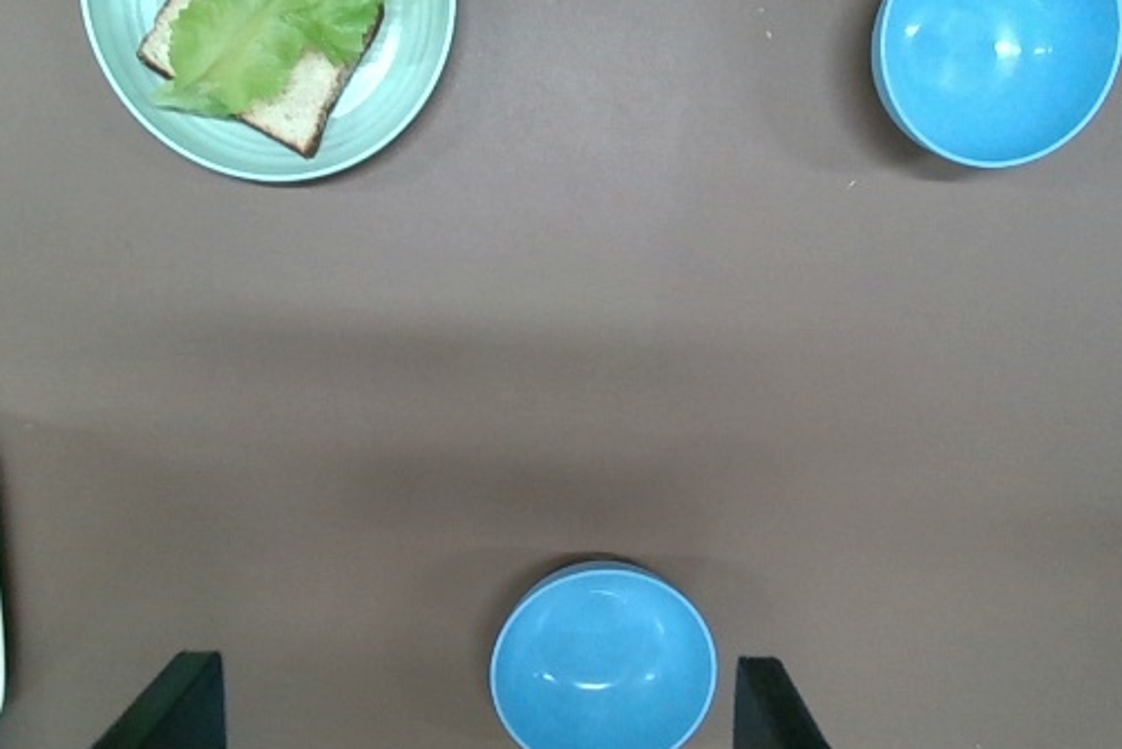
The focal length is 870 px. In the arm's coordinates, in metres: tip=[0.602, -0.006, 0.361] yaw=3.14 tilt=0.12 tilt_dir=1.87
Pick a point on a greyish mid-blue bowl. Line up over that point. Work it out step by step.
Greyish mid-blue bowl: pixel (606, 671)
Going straight down, the gripper lands at: (498, 325)
Gap right in the picture ≈ 0.063 m
Gap up in the picture ≈ -0.227 m
Picture right, in the arm's axes = (cos(yaw), sin(yaw)) = (cos(3.14), sin(3.14)) = (-1.000, 0.002)
Picture up, in the arm's axes = (-sin(yaw), cos(yaw)) = (-0.002, -1.000)
Move = gap right * picture right + gap up * picture up = 0.063 * (-1.000, 0.002) + (-0.227) * (-0.002, -1.000) = (-0.063, 0.227) m
Target = tip + move = (0.602, -0.006) + (-0.063, 0.227) = (0.539, 0.221) m
Distance to move = sqrt((-0.063)^2 + 0.227^2) = 0.236 m
Lined up already (within 0.02 m)? 0.236 >= 0.02, so no
